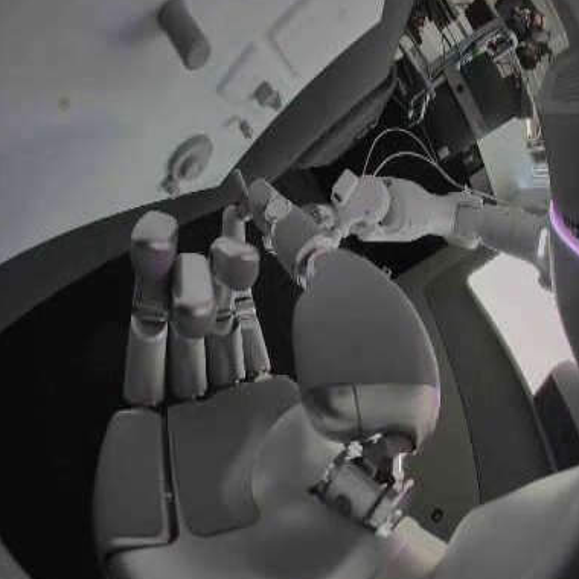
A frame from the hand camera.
Is the surface at (451, 270) or is the surface at (179, 81) the farther one from the camera?
The surface at (451, 270) is farther.
What's the distance to the surface at (361, 51) from the camera position?
It's 25.4 centimeters away.
If I'm looking through this camera, how far away is the surface at (220, 124)?
The surface at (220, 124) sits about 20.7 centimeters away.
The surface at (189, 136) — depth?
It's 18.4 centimeters away.
Of the surface at (278, 143) and the surface at (422, 81), which sits deeper in the scene?
The surface at (422, 81), by depth.
Q: distance between the surface at (361, 51) and the surface at (278, 143)?
That's roughly 24.9 centimeters.
